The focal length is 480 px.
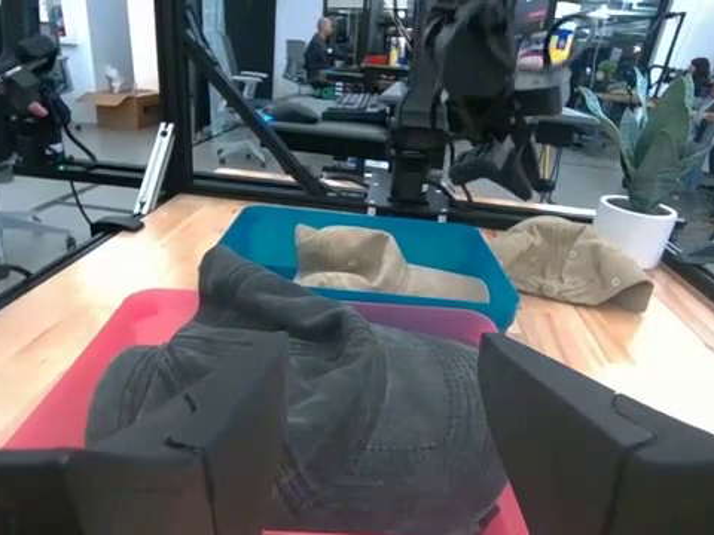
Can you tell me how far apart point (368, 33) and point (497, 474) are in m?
3.930

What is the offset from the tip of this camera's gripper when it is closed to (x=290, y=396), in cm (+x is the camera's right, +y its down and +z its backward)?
(-3.9, 4.2, -11.9)

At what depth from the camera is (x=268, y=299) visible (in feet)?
0.913

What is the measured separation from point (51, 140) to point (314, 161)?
0.506 meters

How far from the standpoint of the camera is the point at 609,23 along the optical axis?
435.5 cm

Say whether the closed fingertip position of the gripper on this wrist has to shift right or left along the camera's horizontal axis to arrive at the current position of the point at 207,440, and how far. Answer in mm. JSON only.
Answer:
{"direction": "left", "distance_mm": 26}

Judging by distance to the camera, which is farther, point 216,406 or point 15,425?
point 15,425

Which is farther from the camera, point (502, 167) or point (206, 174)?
point (206, 174)

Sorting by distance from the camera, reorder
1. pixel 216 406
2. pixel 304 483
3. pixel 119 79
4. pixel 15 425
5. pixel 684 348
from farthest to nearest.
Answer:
pixel 119 79 → pixel 684 348 → pixel 15 425 → pixel 304 483 → pixel 216 406

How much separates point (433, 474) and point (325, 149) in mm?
930

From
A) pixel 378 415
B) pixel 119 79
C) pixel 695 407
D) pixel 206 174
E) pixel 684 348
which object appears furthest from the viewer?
pixel 119 79

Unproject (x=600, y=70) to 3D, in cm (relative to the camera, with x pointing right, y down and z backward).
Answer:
(224.2, -181.9, -448.9)

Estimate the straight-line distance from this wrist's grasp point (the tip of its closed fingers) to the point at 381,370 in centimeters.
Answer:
14.7

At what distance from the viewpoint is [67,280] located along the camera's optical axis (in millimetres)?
476

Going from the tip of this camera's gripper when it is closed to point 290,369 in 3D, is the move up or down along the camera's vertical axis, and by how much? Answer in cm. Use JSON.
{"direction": "down", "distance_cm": 3.3}

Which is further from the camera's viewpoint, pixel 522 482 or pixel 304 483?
pixel 304 483

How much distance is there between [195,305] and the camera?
1.117 ft

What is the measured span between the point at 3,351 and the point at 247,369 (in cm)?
38.5

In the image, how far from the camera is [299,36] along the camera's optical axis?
476.0 cm

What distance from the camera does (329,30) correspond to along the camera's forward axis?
3.981 metres

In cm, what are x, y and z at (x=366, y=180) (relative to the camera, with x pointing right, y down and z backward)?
(1.6, -15.2, -84.8)

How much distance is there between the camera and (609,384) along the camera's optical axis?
40.6cm

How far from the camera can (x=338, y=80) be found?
3739 mm

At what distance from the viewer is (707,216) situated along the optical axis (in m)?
3.362

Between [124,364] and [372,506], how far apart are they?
147 mm

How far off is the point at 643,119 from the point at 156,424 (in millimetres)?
696

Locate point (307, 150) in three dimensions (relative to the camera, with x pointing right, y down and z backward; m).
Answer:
(-0.113, -0.262, -1.081)
